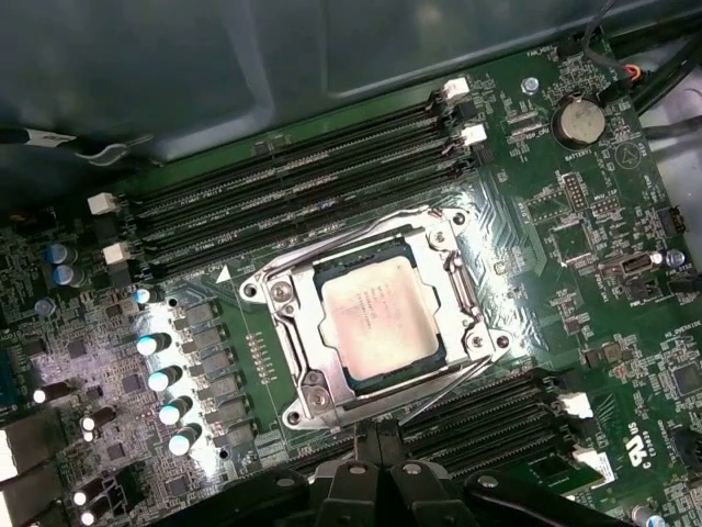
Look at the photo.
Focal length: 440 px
Please report the distance between the lens and the spot at (222, 68).
Answer: 13.9 cm
Verify: the spot at (551, 413) has smaller depth from the camera than the spot at (378, 448). Write 1 for yes and 0 for no.
Answer: 0
The spot at (236, 462) — depth?
Answer: 17.8 cm
Depth of the spot at (171, 467) from the viewer?
Answer: 17.7 cm
